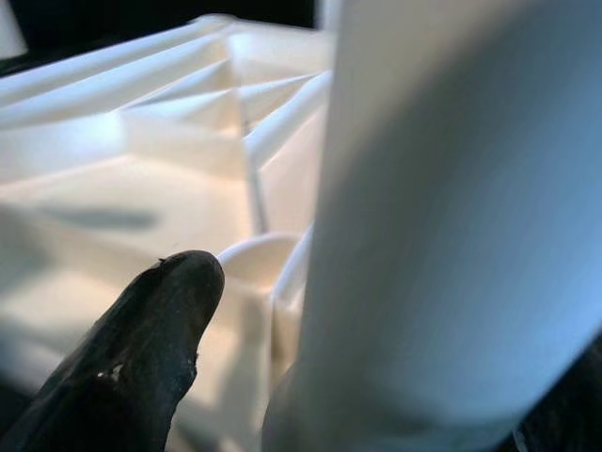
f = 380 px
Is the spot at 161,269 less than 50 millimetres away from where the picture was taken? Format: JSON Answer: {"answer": false}
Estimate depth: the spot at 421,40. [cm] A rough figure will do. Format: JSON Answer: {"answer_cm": 5}
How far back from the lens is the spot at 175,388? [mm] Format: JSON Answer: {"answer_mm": 72}
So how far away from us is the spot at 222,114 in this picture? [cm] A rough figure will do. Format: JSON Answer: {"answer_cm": 27}
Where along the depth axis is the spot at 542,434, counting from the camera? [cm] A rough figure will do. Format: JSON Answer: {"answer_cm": 6}
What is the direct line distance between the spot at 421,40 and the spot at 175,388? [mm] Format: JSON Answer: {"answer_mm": 72}
